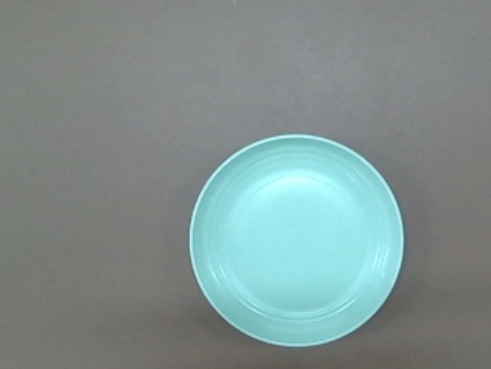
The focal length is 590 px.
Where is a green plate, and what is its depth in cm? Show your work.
Location: (295, 226)
Opposite edges: (190, 240), (402, 240)
Apparent span = 402 - 190 = 212 px
Physical span: about 19.6 cm
Distance = focal length * physical span / apparent span = 590 * 19.6 / 212 = 54.5 cm
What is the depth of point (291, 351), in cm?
57.4
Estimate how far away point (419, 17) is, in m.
0.541
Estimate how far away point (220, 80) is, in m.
0.549
